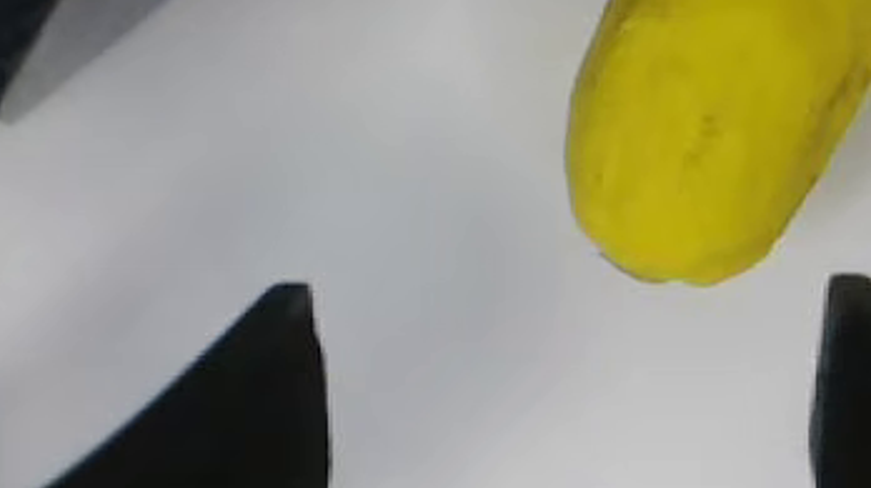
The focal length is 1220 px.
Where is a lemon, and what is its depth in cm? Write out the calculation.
Location: (734, 53)
Edges: (600, 23), (837, 141)
Apparent size = √((837 - 600)² + (141 - 23)²) = 265 px
Physical size ≈ 4.2 cm
Depth = focal length · physical size / apparent size = 1220 · 4.2 / 265 = 19.3 cm
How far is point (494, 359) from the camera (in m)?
0.258
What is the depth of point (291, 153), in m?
0.260
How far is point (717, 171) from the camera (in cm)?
18.4
